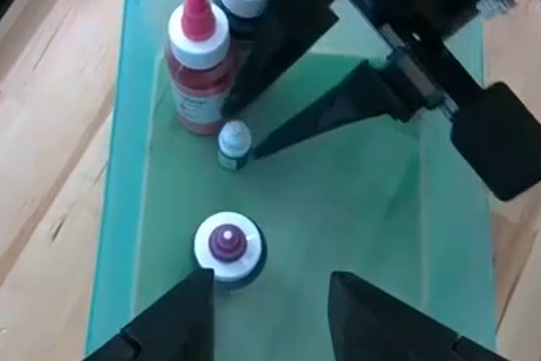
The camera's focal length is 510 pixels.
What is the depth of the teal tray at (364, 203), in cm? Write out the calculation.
Physical size: about 23.4 cm
Edges: (104, 213), (491, 257)
Size in the image = sqrt((491 - 104)^2 + (257 - 213)^2) = 389 px
Distance = focal length * physical size / size in the image = 510 * 23.4 / 389 = 30.7 cm
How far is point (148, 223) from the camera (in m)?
0.304
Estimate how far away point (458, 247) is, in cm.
30.5
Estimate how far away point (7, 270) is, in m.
0.296
